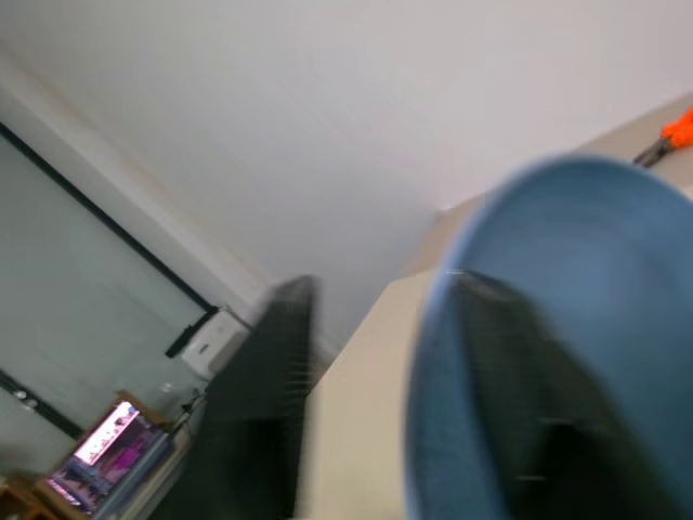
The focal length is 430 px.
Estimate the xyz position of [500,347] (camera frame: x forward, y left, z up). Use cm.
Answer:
(7.3, -2.7, -1.5)

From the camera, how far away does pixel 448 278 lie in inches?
3.90

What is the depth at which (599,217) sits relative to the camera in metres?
0.154

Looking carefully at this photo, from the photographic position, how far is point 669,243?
15.8 cm

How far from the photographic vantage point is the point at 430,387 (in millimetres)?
93

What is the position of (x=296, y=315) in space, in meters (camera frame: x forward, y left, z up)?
(0.079, 0.008, -0.010)

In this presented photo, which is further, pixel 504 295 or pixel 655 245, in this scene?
pixel 655 245

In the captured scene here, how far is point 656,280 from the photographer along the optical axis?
15.5 cm

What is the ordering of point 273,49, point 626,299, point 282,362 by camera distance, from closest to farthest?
point 282,362
point 626,299
point 273,49

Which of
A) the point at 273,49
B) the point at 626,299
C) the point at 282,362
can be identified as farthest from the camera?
the point at 273,49

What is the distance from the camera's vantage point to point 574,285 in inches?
5.80

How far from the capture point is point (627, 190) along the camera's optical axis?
0.506ft

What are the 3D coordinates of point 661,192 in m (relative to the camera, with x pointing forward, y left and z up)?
(0.156, -0.118, 0.025)

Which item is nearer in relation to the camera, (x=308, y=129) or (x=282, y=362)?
(x=282, y=362)

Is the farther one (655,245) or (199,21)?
(199,21)

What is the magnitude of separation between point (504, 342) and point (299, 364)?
1.37 inches

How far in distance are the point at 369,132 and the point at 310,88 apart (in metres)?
0.142

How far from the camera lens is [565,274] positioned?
0.147 metres

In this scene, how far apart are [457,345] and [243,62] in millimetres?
889

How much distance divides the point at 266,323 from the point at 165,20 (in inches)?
39.28

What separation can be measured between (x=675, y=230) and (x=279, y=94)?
0.811m

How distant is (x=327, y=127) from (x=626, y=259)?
2.497 ft

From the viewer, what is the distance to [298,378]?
0.227 ft
